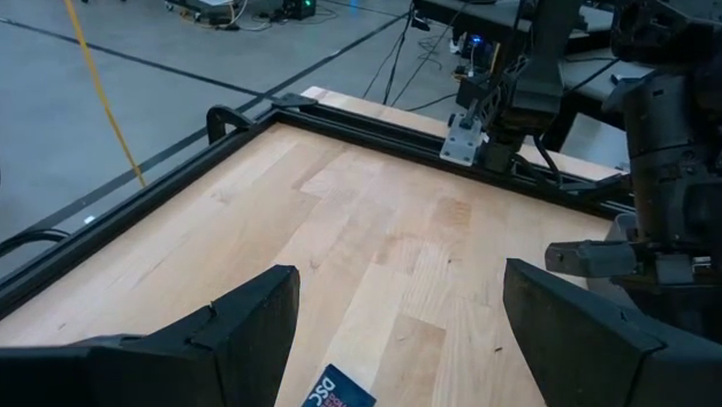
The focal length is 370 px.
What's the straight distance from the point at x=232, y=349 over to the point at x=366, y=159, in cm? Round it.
52 centimetres.
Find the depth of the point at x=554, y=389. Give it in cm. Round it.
8 centimetres.
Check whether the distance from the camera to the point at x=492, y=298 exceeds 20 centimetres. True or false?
True.
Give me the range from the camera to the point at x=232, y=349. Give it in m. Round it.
0.06 metres.
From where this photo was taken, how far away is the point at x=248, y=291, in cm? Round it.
8 centimetres.
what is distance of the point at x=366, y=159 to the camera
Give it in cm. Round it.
57 centimetres.
